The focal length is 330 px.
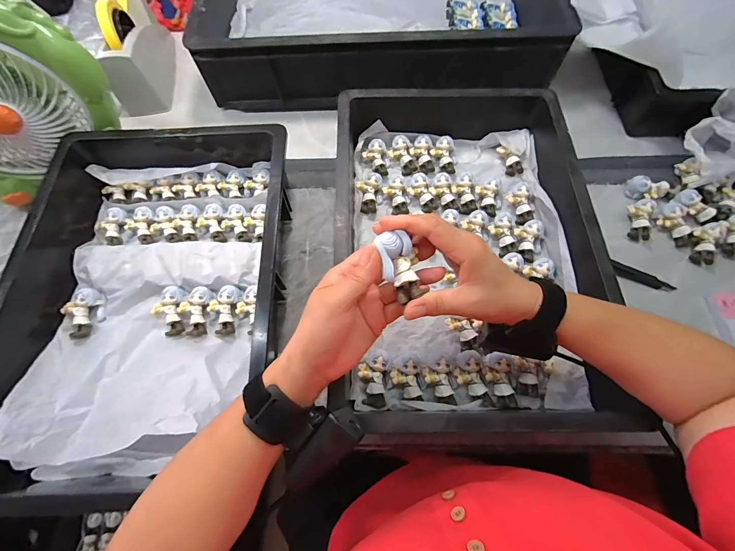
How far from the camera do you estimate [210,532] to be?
23.0 centimetres

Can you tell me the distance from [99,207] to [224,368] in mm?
327

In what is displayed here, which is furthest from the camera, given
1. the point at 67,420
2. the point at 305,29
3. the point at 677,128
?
the point at 305,29

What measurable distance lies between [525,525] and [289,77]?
24.28 inches

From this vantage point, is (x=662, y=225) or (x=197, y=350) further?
(x=662, y=225)

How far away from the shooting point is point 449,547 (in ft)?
0.761

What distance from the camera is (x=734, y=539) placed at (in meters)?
0.209

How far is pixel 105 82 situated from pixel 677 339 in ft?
2.214

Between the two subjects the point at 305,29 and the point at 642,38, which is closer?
the point at 642,38

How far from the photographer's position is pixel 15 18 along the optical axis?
0.347 m

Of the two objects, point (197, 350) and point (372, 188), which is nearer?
point (197, 350)

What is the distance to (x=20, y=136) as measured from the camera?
41.9 cm

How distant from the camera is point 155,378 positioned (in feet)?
1.229

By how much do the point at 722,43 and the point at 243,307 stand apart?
88.2cm

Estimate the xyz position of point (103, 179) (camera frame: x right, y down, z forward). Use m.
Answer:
(-0.369, -0.135, 0.465)

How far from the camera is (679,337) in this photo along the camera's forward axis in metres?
0.269

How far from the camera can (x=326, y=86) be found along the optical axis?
0.541 metres

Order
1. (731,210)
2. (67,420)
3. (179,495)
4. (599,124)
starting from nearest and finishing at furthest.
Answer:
(179,495) → (67,420) → (731,210) → (599,124)

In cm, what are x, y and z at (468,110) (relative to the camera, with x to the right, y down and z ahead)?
(16.3, -26.5, 53.3)

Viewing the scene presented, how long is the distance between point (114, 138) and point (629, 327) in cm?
64.3

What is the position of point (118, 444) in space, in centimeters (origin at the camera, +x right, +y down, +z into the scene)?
(-25.6, 17.3, 34.1)

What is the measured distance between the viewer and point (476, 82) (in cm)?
52.7

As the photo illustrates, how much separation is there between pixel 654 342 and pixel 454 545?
0.223 m
